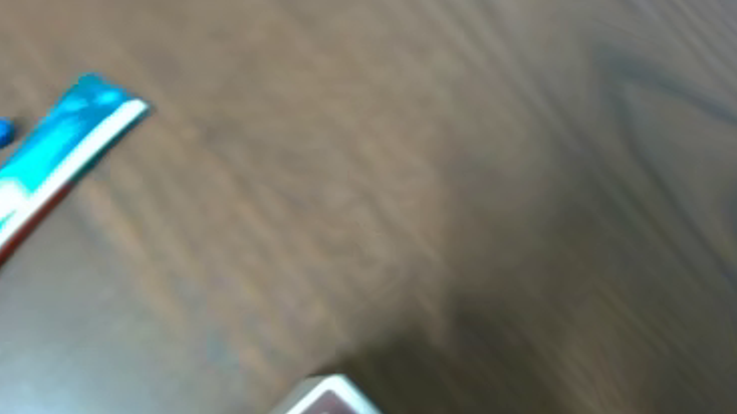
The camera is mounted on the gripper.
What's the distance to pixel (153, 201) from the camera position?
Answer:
284 mm.
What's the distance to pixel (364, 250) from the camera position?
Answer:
297 mm.
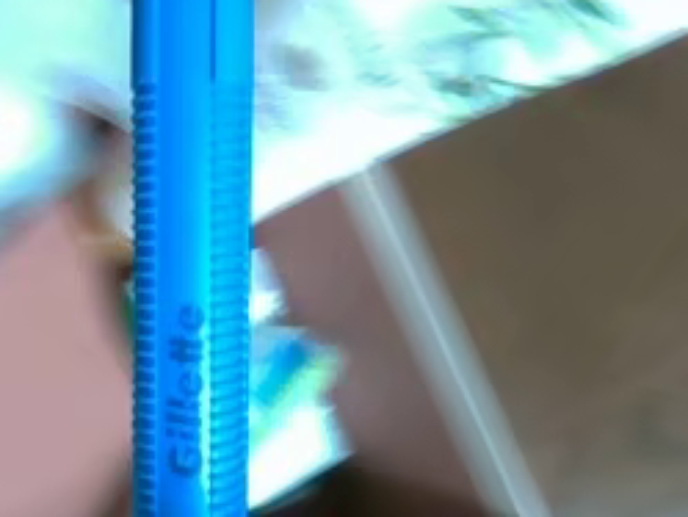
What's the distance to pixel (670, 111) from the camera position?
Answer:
626 mm.
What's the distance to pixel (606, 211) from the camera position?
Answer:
544 mm.
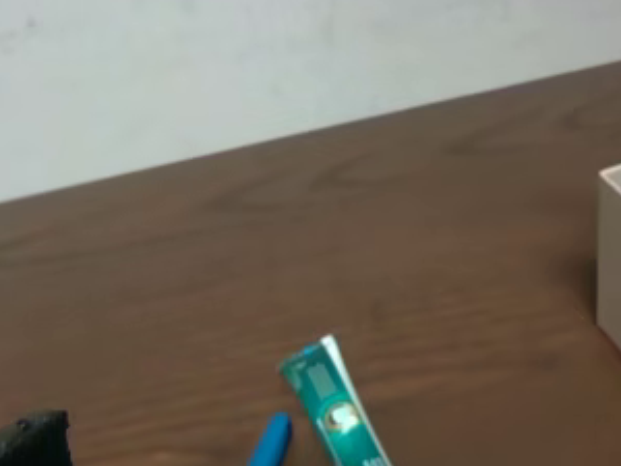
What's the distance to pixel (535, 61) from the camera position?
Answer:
613 mm.
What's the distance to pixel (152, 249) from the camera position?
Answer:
509 mm.
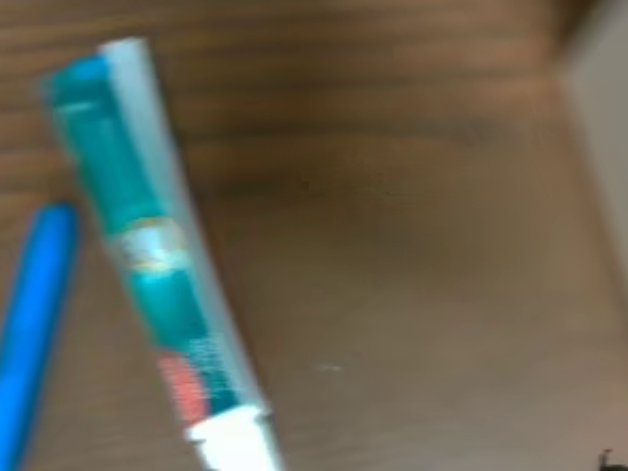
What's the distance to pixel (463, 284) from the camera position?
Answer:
222 mm.
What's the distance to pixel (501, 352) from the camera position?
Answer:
218 mm.
